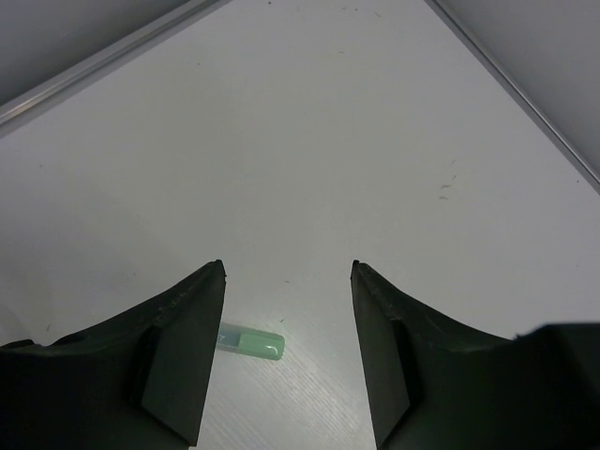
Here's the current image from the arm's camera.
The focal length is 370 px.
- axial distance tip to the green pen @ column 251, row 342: 2.2 inches.
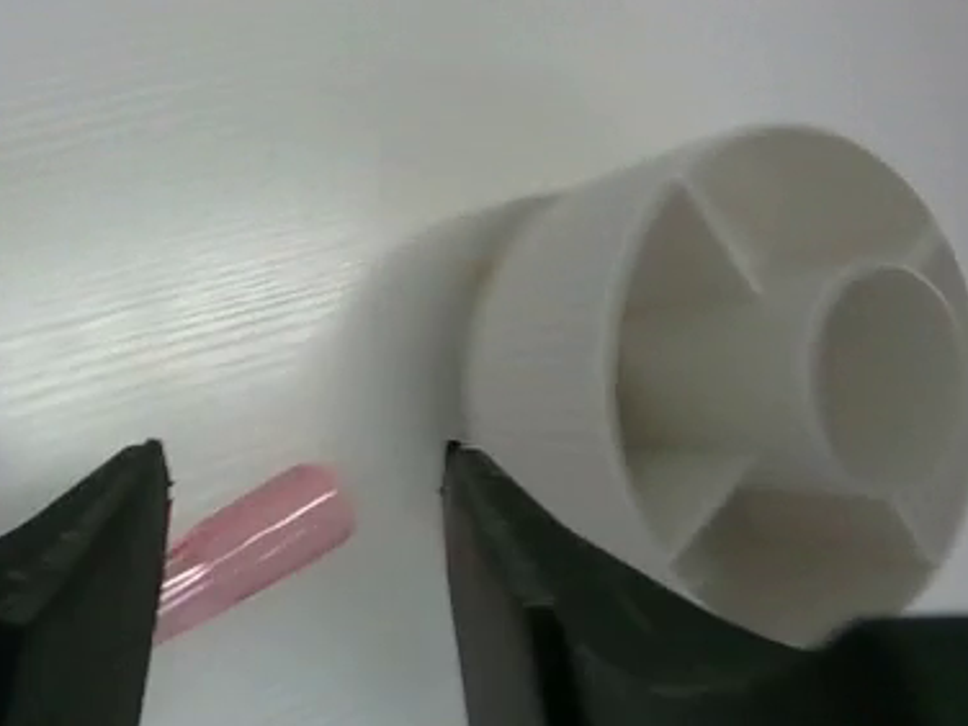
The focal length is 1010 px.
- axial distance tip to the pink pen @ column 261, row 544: 2.7 inches.
